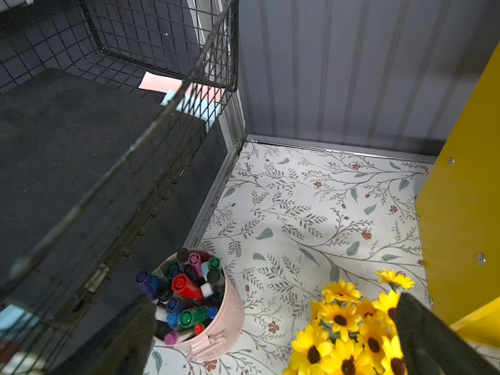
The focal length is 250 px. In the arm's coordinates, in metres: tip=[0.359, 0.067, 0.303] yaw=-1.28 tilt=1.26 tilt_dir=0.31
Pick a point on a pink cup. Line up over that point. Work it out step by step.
Pink cup: pixel (218, 338)
Where the gripper would land: (287, 373)
Gap right in the image ≈ -0.074 m
Gap up in the image ≈ 0.035 m
Image right, in the arm's axes = (cos(yaw), sin(yaw)) = (cos(-1.28), sin(-1.28)) = (0.287, -0.958)
Image up, in the arm's axes = (-sin(yaw), cos(yaw)) = (0.958, 0.287)
Move = gap right × image right + gap up × image up = -0.074 × (0.287, -0.958) + 0.035 × (0.958, 0.287) = (0.012, 0.081) m
New position = tip + move = (0.359, 0.067) + (0.012, 0.081) = (0.371, 0.148) m
Distance to move = √(0.012² + 0.081²) = 0.082 m
Lined up before the move (within 0.02 m)? 0.082 ≥ 0.02, so no
